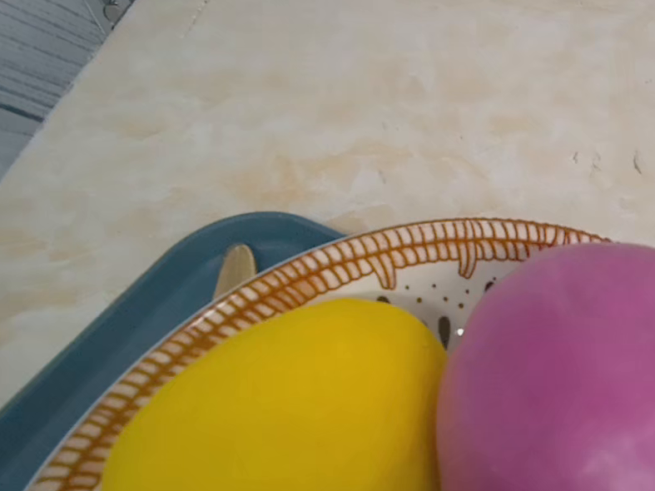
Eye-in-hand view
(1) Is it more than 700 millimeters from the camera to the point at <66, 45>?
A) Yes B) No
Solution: B
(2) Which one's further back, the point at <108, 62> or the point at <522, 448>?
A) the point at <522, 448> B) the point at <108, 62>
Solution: B
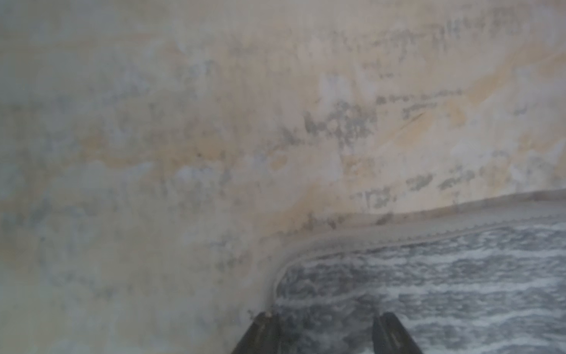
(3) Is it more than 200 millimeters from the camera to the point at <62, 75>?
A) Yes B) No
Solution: B
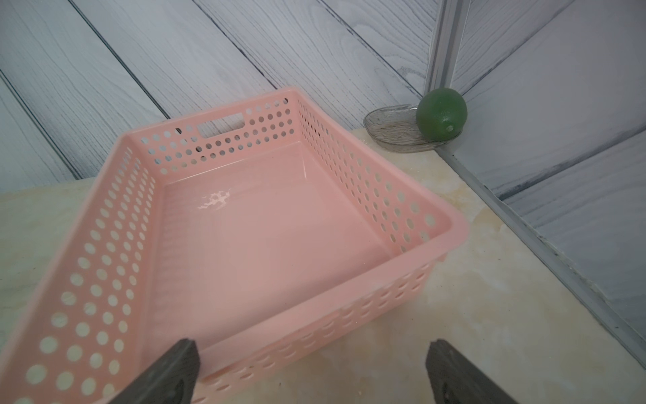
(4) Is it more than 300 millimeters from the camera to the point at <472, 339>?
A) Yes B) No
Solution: B
